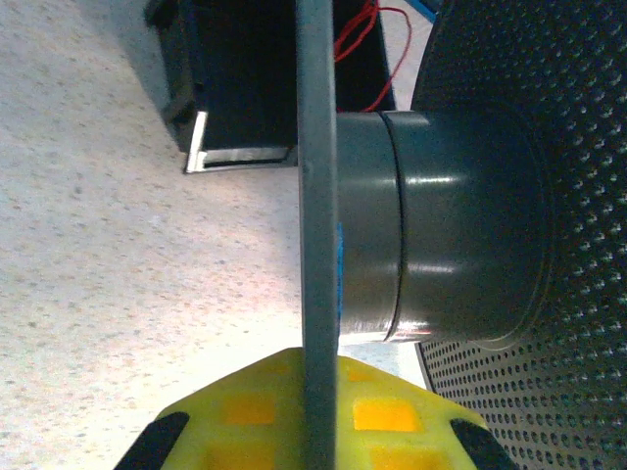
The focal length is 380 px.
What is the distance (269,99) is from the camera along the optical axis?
0.416 metres

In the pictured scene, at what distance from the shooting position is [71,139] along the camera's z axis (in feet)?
0.983

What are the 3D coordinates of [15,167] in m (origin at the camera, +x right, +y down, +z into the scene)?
(-0.219, -0.049, 0.276)

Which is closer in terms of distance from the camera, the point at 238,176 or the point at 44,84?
the point at 44,84

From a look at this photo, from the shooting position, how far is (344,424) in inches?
2.42

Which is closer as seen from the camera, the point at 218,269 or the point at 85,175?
the point at 85,175

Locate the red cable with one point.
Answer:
(354, 39)

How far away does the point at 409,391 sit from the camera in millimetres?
72

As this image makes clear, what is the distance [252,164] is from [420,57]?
39.8 centimetres

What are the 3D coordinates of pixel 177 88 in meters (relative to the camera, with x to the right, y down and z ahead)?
(-0.116, -0.125, 0.324)

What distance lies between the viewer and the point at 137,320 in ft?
1.051

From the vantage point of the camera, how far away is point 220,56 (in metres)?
0.384

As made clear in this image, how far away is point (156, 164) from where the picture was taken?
34.0 cm

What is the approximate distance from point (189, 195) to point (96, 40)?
14.8 cm

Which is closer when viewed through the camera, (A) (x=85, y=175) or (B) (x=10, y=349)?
(B) (x=10, y=349)

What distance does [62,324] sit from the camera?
0.941ft

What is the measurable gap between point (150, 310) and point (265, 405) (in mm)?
290

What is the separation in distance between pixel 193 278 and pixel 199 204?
2.77 inches
